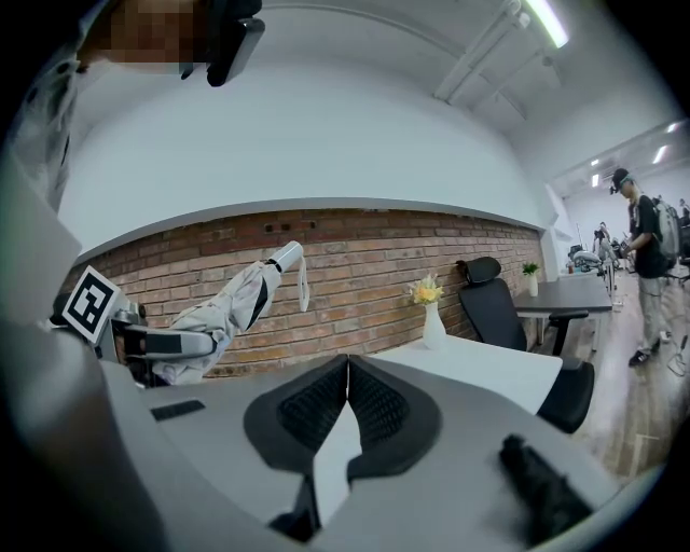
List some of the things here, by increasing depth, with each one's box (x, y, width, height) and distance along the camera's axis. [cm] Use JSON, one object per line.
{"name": "yellow flower bouquet", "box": [409, 274, 34, 31], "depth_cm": 60.6}
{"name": "white vase", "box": [423, 302, 23, 47], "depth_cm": 63.3}

